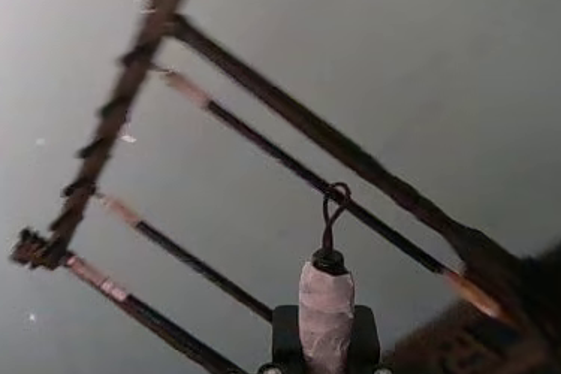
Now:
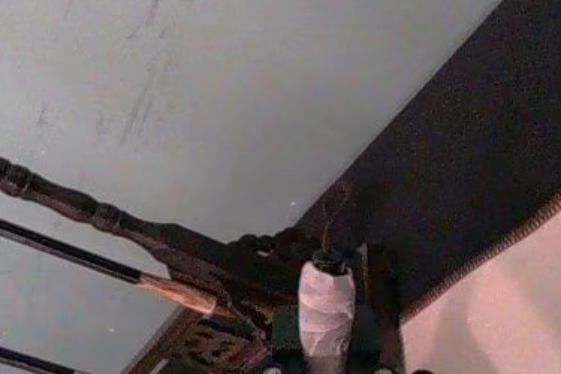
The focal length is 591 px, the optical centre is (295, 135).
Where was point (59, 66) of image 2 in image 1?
[343, 94]
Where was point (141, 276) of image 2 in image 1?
[441, 267]
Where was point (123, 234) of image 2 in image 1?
[436, 227]
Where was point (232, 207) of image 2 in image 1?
hidden
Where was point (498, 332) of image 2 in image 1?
out of view
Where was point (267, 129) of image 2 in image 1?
[511, 180]
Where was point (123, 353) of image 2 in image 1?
out of view
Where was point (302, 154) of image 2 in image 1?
[538, 211]
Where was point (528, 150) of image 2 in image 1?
out of view
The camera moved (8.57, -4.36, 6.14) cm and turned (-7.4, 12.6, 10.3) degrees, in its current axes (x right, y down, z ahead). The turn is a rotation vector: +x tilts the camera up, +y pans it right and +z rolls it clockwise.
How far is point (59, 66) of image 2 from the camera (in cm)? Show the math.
Same point in image 1: (343, 94)
Lens distortion: small
With the camera's turn undone = (343, 94) rotated by (7.4, -12.6, -10.3) degrees = (197, 19)
Disparity in x = 197 - 59 = 138 px
Pixels from centre = 197 - 295 = -98 px
Depth = (focal length × move right - pixels from centre × move ahead) / disparity = (591 × 8.57 - (-98) × 6.14) / 138 = (5064.87 - (-601.72)) / 138 = 5666.59 / 138 = 41.1 cm
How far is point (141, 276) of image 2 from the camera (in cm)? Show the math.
Same point in image 1: (441, 267)
Lens distortion: small
With the camera's turn undone = (441, 267) rotated by (7.4, -12.6, -10.3) degrees = (321, 171)
Disparity in x = 321 - 141 = 180 px
Pixels from centre = 321 - 295 = 26 px
Depth = (focal length × move right - pixels from centre × move ahead) / disparity = (591 × 8.57 - 26 × 6.14) / 180 = (5064.87 - 159.64) / 180 = 4905.23 / 180 = 27.3 cm
